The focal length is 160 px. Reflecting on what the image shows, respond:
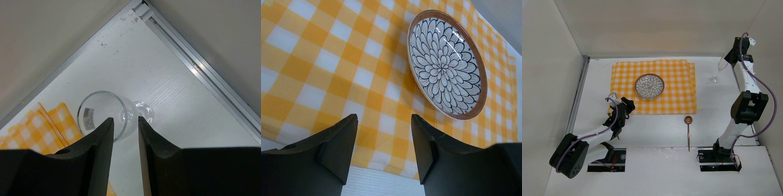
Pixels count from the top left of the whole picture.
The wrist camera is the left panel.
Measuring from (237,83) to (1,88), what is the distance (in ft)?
1.746

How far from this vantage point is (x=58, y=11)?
0.311 meters

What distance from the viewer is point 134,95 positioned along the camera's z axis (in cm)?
37.4

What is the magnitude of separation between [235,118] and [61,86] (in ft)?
1.367

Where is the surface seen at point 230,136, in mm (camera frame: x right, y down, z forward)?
(205, 77, 329)

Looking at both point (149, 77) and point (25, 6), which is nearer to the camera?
point (25, 6)

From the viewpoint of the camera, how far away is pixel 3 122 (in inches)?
17.95

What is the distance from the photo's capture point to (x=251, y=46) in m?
0.234

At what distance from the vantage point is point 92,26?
0.408m

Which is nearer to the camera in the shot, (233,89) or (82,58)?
(233,89)

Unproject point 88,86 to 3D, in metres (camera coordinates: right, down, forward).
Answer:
(-0.108, -0.032, 0.400)

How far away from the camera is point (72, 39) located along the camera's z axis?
402 mm

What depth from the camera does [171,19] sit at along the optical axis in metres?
0.384

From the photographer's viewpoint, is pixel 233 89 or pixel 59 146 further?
pixel 59 146

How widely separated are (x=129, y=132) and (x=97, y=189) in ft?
0.956

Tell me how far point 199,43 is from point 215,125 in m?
0.179

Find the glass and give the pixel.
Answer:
(102, 112)

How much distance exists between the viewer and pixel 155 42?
377mm
